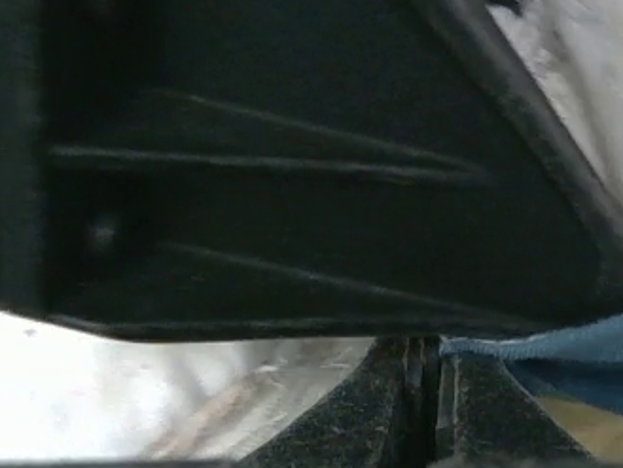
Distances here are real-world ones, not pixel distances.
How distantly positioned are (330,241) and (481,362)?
0.025 meters

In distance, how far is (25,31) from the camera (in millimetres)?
82

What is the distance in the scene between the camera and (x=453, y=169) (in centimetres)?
9.6

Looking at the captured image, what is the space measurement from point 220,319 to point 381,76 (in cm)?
3.6

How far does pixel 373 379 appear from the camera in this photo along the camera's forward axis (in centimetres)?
10.4

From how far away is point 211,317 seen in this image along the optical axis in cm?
10.5

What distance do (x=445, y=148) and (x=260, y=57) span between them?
23 millimetres

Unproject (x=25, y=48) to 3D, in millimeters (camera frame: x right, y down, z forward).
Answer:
(-26, -17, 83)

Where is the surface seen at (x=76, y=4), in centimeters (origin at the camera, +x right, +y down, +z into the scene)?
(-2.2, -2.2, 8.5)

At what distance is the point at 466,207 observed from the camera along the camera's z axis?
0.100m

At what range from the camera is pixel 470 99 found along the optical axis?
91 mm

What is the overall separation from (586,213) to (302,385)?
0.243 ft

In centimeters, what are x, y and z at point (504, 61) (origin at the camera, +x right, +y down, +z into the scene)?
(2.1, -1.9, 8.8)

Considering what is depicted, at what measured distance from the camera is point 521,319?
10.9 centimetres

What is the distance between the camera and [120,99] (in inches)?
3.80

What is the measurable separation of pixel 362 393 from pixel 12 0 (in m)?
0.055

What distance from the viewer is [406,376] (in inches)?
4.14
